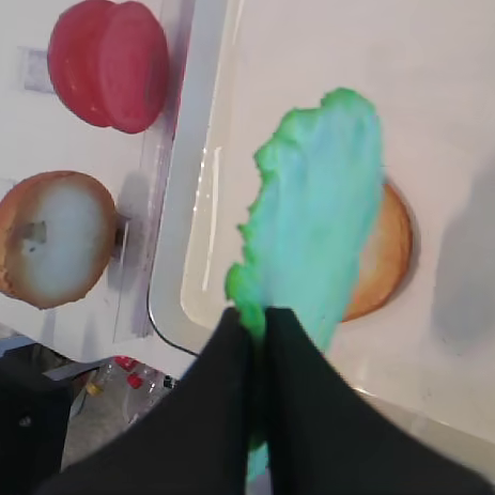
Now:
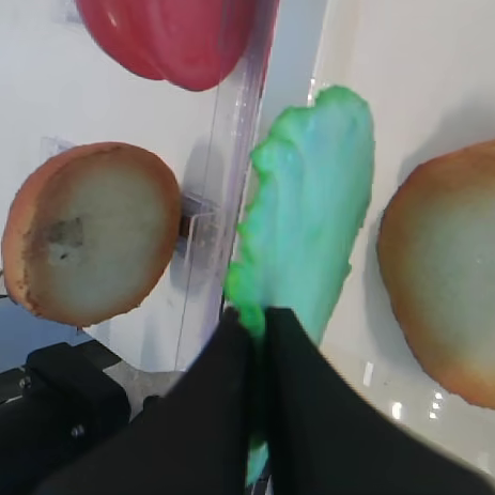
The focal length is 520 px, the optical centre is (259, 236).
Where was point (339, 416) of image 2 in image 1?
on the gripper
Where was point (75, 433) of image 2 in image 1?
[23, 423]
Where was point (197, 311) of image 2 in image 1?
[129, 302]
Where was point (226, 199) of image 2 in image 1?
[150, 214]
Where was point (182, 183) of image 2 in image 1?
[117, 203]
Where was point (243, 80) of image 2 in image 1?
[161, 129]
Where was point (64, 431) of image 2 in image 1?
[13, 423]
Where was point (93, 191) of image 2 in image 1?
[54, 203]
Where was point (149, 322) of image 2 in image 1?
[89, 320]
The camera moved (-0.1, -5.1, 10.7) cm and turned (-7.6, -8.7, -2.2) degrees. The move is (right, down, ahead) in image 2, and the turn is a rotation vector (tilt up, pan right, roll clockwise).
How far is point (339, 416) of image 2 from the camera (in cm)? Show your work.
Same point in image 1: it moves with the camera, so can't triangulate
Depth ≈ 7.4 cm
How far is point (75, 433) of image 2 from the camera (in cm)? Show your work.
Same point in image 1: (23, 423)
Lens distortion: small
With the camera's turn undone = (23, 423) rotated by (7.6, 8.7, 2.2) degrees = (114, 334)
Disparity in y = 334 - 433 = -99 px
Pixels from centre = 334 - 236 = 98 px
Depth = (focal length * move down - pixels from centre * move ahead) / disparity = (520 * (-5.1) - 98 * 10.7) / (-99) = (-2652 - 1048.6) / (-99) = -3700.6 / (-99) = 37.4 cm
